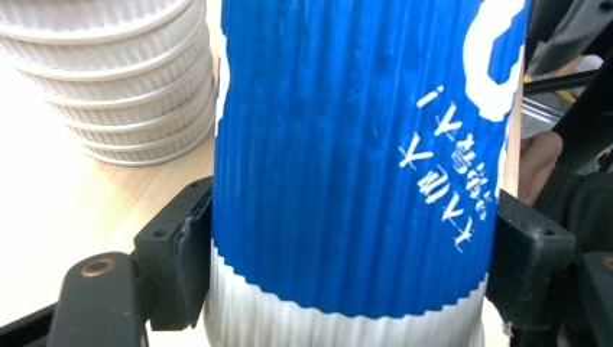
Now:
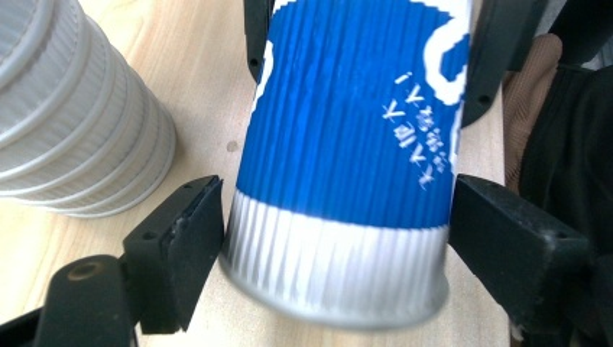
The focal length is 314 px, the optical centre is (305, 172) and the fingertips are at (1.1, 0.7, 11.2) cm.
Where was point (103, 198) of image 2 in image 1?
[135, 142]
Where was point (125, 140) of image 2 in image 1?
[185, 90]
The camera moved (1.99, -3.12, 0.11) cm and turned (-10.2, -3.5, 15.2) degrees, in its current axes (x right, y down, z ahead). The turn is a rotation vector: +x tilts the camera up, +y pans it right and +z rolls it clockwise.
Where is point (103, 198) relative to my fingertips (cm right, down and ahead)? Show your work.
Same point in image 1: (135, 142)
Lens distortion: small
Corrected for the turn = (135, 142) rotated by (10.2, 3.5, -15.2) degrees = (147, 130)
Parallax in y = 130 - 198 = -68 px
Pixels from centre = 130 - 172 = -42 px
Depth = (focal length * move down - pixels from centre * move ahead) / parallax = (314 * (-3.12) - (-42) * 0.11) / (-68) = (-979.68 - (-4.62)) / (-68) = -975.06 / (-68) = 14.3 cm
Right of the camera = (x - centre x) * depth / focal length = (103 - 305) * 14.3 / 314 = -9.2 cm
Down from the camera = (y - centre y) * depth / focal length = (198 - 172) * 14.3 / 314 = 1.2 cm
From the fingertips = (right, down, depth) - fingertips = (-9.2, 1.2, 14.3) - (1.1, 0.7, 11.2) = (-10.3, 0.5, 3.1) cm
Between the fingers? no
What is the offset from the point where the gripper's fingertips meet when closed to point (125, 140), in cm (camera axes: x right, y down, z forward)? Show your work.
Same point in image 1: (185, 90)
Lens distortion: small
Corrected for the turn = (185, 90) rotated by (10.2, 3.5, -15.2) degrees = (175, 64)
Parallax in y = 64 - 140 = -76 px
Pixels from centre = 64 - 172 = -108 px
Depth = (focal length * move down - pixels from centre * move ahead) / parallax = (314 * (-3.12) - (-108) * 0.11) / (-76) = (-979.68 - (-11.88)) / (-76) = -967.8 / (-76) = 12.7 cm
Right of the camera = (x - centre x) * depth / focal length = (125 - 305) * 12.7 / 314 = -7.3 cm
Down from the camera = (y - centre y) * depth / focal length = (140 - 172) * 12.7 / 314 = -1.3 cm
From the fingertips = (right, down, depth) - fingertips = (-7.3, -1.3, 12.7) - (1.1, 0.7, 11.2) = (-8.4, -2.0, 1.5) cm
Between the fingers? no
